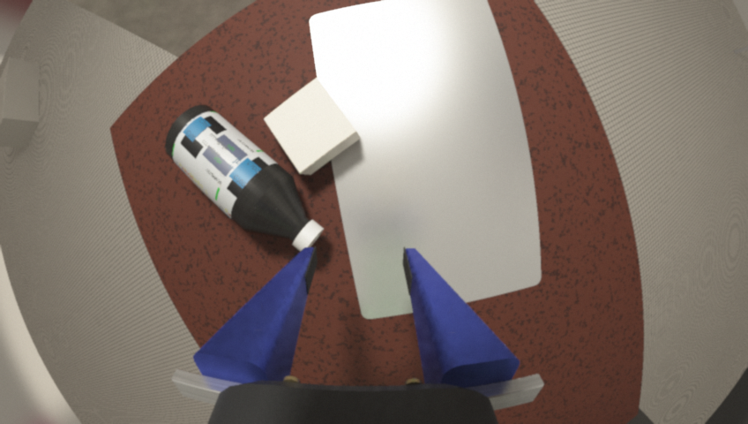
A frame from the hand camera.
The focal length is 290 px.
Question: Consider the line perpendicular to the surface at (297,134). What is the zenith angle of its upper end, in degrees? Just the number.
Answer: 0

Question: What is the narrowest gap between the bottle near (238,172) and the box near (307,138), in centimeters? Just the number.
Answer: 0.9

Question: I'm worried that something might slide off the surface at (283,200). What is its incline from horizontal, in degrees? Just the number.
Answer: 52

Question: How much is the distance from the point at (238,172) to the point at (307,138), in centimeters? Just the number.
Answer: 6.8

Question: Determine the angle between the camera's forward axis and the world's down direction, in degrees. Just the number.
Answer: 7

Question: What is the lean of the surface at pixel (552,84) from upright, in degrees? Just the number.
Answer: 90

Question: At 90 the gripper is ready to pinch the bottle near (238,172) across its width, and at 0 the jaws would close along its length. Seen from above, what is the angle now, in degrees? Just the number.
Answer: 38

